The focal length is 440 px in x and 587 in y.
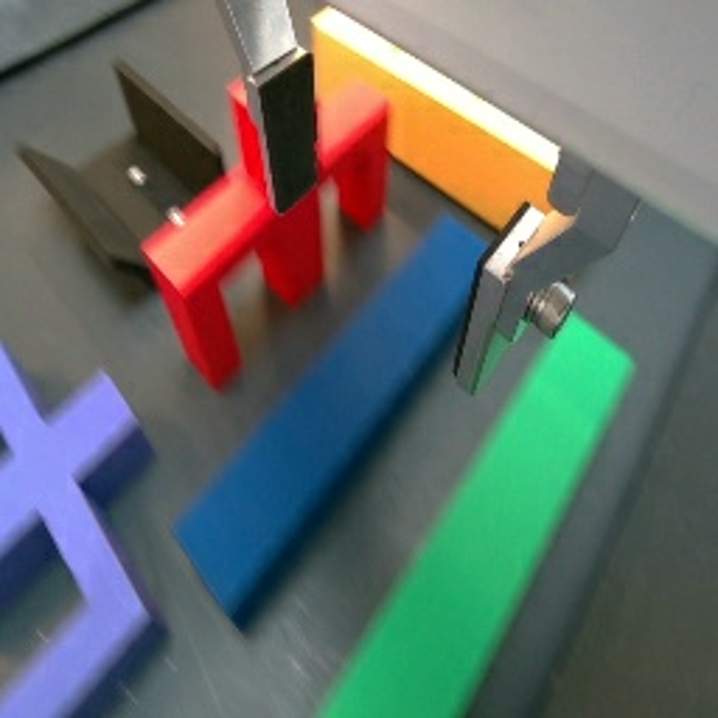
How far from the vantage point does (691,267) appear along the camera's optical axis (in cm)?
29.7

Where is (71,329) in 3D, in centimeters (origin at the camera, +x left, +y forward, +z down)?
(17.6, 27.4, -1.4)

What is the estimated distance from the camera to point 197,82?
0.393m

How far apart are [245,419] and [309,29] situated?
33.0cm

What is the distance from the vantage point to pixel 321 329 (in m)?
0.273

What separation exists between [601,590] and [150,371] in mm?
252

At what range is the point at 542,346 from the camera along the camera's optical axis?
0.881ft

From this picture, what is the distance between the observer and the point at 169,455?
0.777 ft

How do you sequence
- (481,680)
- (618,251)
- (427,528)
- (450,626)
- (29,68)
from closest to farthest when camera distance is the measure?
(450,626) → (481,680) → (427,528) → (618,251) → (29,68)

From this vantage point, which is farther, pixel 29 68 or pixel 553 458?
pixel 29 68

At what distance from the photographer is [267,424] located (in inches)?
8.02

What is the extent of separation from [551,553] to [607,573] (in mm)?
25

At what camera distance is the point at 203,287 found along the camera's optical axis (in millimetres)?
209

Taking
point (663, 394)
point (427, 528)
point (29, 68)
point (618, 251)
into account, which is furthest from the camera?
point (29, 68)

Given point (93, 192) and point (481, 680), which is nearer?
point (481, 680)

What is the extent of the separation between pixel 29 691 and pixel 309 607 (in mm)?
110

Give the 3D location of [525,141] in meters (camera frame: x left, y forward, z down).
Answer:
(-0.108, 0.268, -0.101)

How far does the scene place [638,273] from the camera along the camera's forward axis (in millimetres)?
294

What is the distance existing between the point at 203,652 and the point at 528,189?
10.52 inches

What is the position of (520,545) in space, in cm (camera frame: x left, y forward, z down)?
(-7.0, 18.1, 5.8)

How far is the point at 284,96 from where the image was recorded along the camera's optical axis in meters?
0.143

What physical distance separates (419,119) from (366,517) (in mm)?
211

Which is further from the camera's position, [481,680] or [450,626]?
[481,680]
